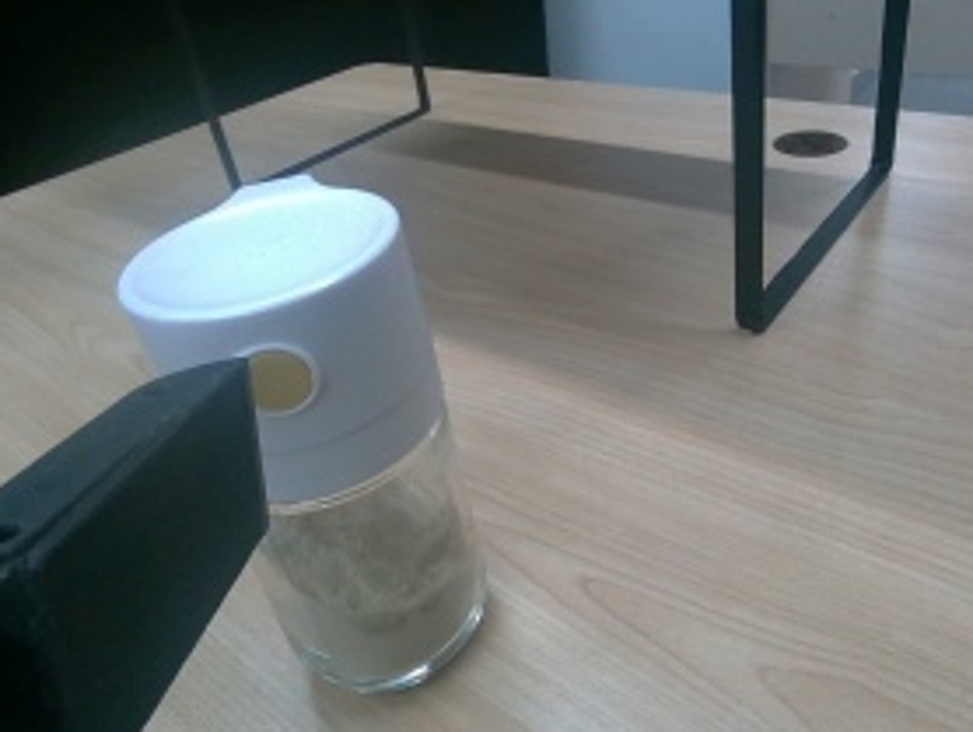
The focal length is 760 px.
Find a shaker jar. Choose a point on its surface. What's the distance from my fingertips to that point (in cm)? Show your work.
Where the fingertips would meet: at (619, 377), depth: about 11.2 cm
Shaker jar: at (327, 509), depth: about 19.6 cm
Forward = object depth - fingertip depth = 19.6 - 11.2 = 8.4 cm
Right of the fingertips: about -6.8 cm
Down from the fingertips: about 3.9 cm
Straight-line distance = sqrt(forward^2 + right^2 + down^2) = sqrt(8.4^2 + (-6.8)^2 + 3.9^2) = 11.5 cm
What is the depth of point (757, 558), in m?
0.276
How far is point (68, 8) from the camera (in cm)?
98.0
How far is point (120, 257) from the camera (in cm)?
58.3
